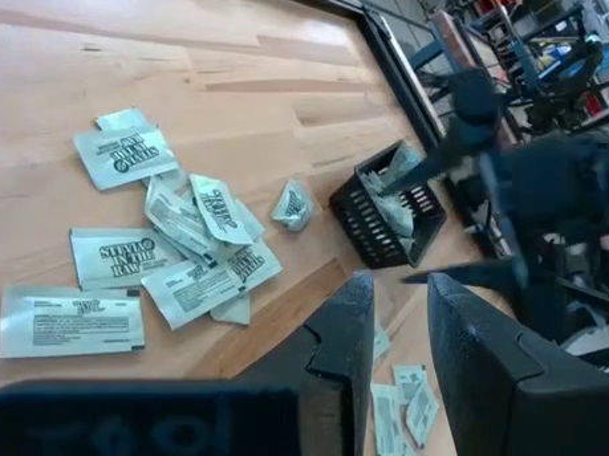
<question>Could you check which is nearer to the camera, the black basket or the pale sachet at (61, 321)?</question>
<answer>The pale sachet sits closer.</answer>
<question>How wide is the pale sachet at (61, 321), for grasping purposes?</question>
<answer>Approximately 3.3 centimetres.</answer>
